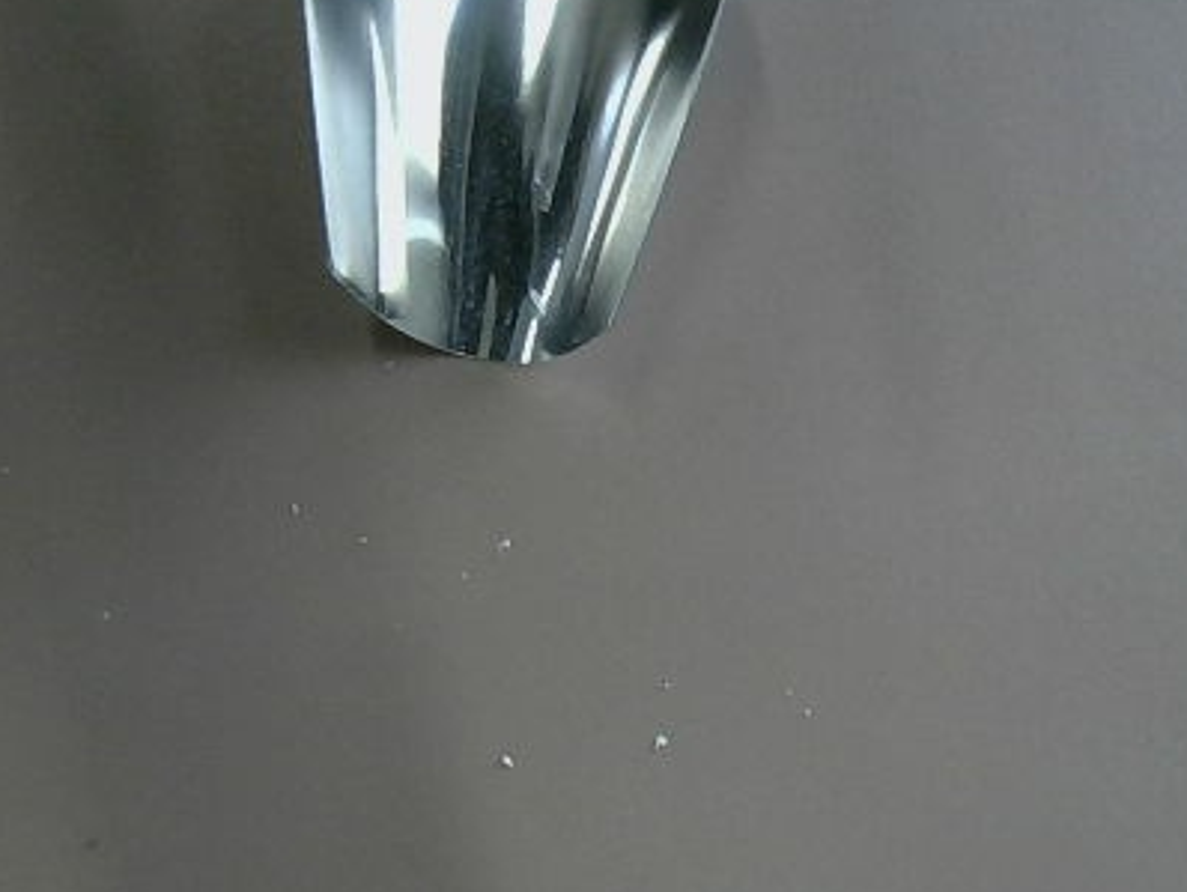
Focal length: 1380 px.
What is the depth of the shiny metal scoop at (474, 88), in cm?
31.7
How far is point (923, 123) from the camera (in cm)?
34.9
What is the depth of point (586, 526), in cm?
35.0
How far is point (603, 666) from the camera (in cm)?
35.2
